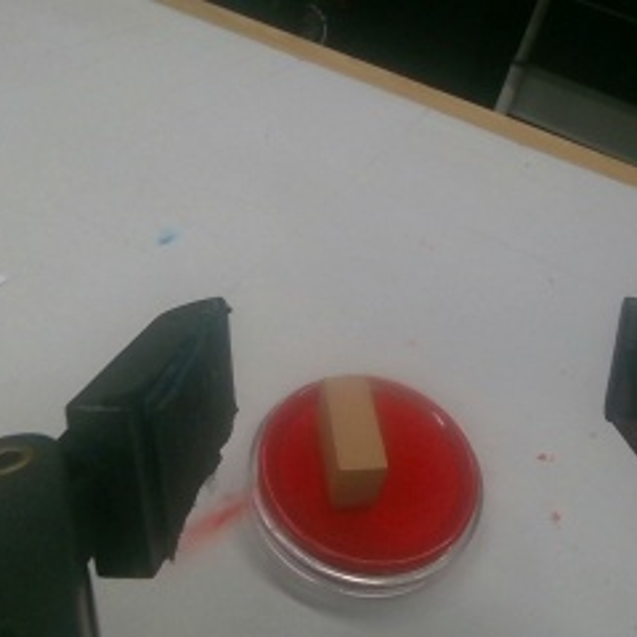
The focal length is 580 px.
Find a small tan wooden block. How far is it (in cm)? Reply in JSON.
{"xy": [351, 441], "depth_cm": 17.0}
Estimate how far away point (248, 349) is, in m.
0.240
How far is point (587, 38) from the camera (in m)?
1.446
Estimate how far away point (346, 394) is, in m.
0.183
